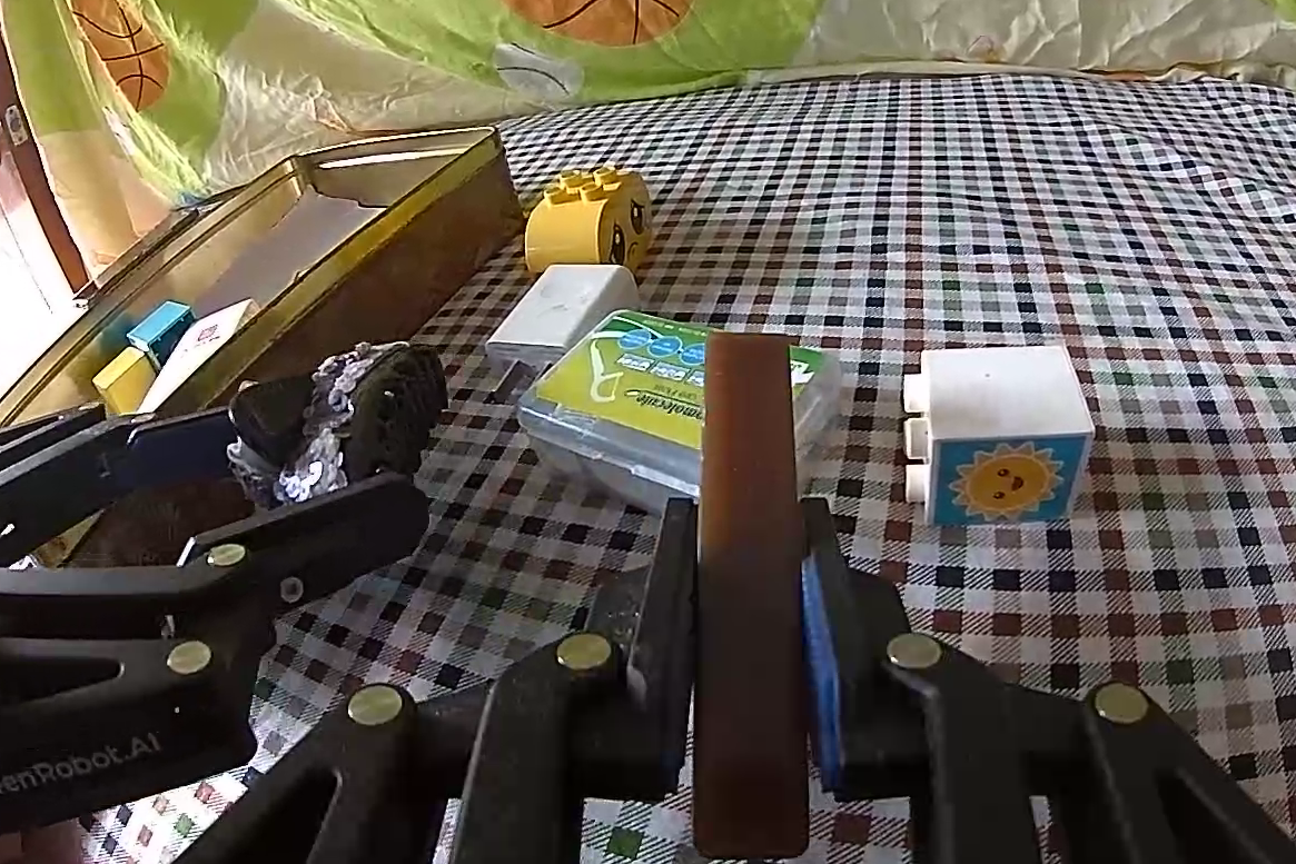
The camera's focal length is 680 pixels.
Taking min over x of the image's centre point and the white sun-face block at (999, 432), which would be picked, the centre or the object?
the centre
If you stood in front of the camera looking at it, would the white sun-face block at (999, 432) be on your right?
no
